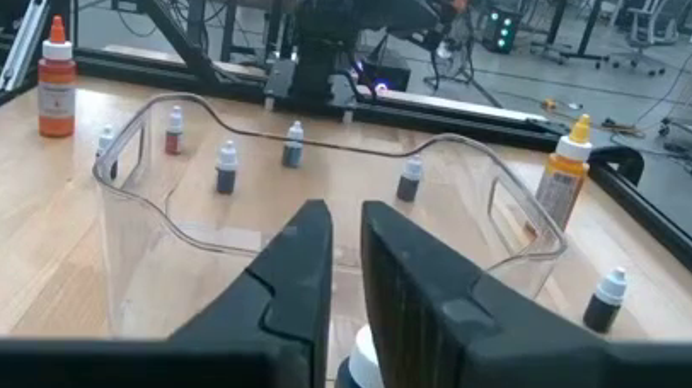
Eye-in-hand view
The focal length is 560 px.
Prompt: How far is the blue bottle @ (x=360, y=385) beyond where the jaws currently end, along the gripper axis?
Response: 6.9 centimetres.

Prompt: Relative to the gripper, how far over to the left or right is the blue bottle @ (x=360, y=385)?
Response: Right: 1.8 centimetres.

Prompt: Homework: given the wrist camera view, must the robot's hand move up or down to point directly at the blue bottle @ (x=360, y=385)?
Response: Down.

